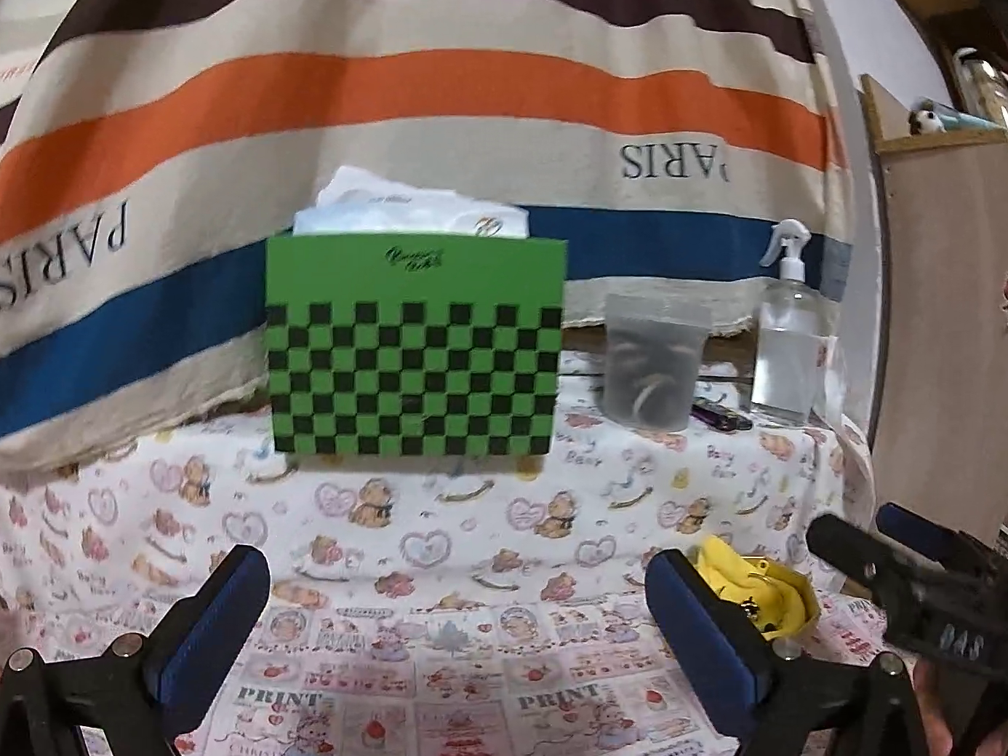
depth from camera for the spray bottle near column 793, row 320
Give it in centimeters. Leave out the unit. -> 34.9
depth from camera for the green checkered tissue box near column 401, row 343
Give it in centimeters. Leave out the unit. -> 24.8
depth from camera for the printed cloth near column 668, row 126
Give it in centimeters. Leave out the unit. -> 30.8
How wide does the green checkered tissue box near column 401, row 343 measure? Give it in centimeters. Leave out the unit. -> 17.3
